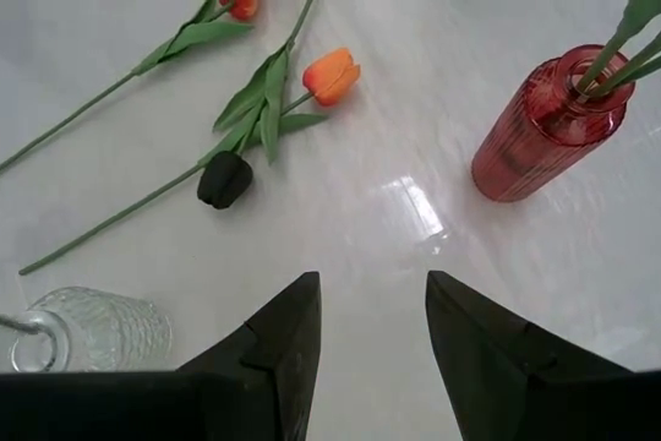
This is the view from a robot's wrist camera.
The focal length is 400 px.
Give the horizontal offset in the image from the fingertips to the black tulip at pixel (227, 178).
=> 92mm left
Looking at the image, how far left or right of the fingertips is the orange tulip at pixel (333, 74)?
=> 14mm left
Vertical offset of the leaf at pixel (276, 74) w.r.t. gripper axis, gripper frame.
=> 56mm up
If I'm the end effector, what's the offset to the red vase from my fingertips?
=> 101mm right, 33mm up and 111mm forward
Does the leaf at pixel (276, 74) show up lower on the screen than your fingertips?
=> no
